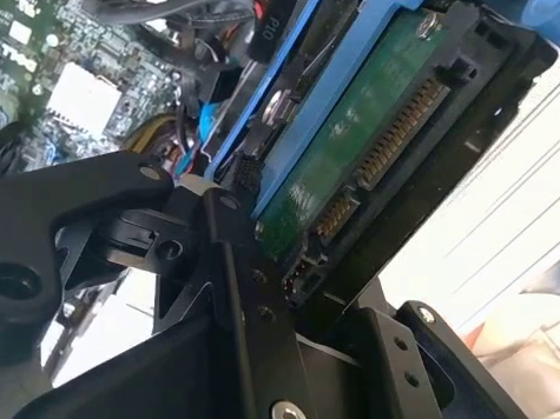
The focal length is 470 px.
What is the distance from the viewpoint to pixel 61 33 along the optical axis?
12.99 inches

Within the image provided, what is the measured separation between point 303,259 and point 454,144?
39 millimetres

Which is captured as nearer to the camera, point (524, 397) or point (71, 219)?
point (71, 219)

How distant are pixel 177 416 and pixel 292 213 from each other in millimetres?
60

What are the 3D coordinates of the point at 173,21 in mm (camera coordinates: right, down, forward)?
(-54, -96, 237)

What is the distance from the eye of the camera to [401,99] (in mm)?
93

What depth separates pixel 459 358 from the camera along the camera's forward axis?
4.13 inches

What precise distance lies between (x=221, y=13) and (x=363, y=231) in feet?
0.525

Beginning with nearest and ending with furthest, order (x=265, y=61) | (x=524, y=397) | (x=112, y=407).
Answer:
(x=112, y=407) → (x=265, y=61) → (x=524, y=397)

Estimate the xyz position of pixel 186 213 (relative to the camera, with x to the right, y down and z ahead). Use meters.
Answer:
(-0.022, 0.001, 0.109)

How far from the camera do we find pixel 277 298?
88mm

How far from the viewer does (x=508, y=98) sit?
0.279 ft

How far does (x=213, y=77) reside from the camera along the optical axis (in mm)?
171

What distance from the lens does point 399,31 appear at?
10.2cm

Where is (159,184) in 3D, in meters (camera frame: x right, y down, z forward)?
(-0.028, -0.006, 0.106)

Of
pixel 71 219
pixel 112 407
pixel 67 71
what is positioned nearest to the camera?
pixel 112 407

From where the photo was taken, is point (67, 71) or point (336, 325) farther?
point (67, 71)

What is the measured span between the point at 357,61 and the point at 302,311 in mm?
60

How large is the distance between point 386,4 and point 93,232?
83mm

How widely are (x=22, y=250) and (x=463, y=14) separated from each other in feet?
0.280

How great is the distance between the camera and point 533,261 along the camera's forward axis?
1.555 ft

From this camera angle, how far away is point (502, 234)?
1.493ft
